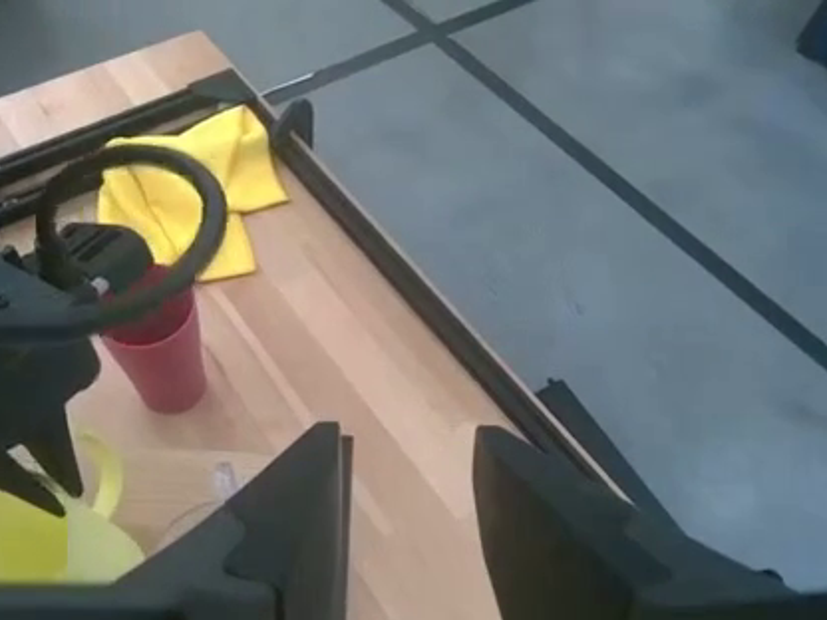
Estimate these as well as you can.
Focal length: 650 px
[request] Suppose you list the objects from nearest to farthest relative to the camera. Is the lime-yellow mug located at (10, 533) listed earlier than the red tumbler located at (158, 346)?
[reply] yes
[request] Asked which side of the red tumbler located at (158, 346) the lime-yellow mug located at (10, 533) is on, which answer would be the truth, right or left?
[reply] left
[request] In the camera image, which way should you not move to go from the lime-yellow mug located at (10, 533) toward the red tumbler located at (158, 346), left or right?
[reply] left
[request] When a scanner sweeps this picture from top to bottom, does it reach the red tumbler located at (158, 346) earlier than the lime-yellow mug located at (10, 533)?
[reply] yes
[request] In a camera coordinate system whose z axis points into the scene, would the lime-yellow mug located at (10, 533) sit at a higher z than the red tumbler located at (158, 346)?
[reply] no
